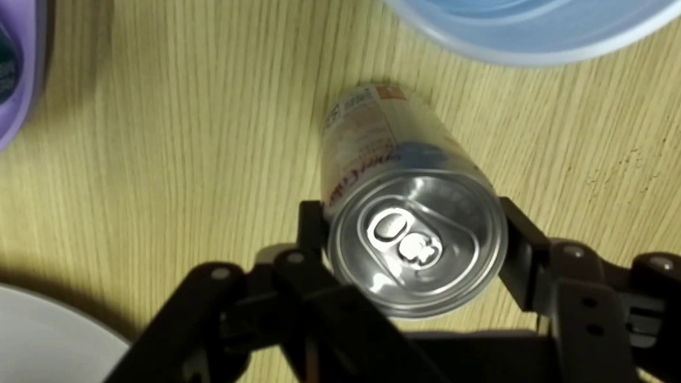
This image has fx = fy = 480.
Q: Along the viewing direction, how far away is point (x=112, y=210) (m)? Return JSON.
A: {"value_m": 0.254}
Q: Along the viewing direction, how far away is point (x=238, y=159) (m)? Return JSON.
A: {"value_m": 0.243}
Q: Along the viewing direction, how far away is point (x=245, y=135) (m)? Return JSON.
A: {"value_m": 0.238}
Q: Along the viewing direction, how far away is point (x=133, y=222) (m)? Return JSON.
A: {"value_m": 0.257}
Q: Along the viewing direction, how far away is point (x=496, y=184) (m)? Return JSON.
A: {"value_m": 0.253}
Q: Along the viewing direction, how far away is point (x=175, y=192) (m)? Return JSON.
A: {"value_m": 0.251}
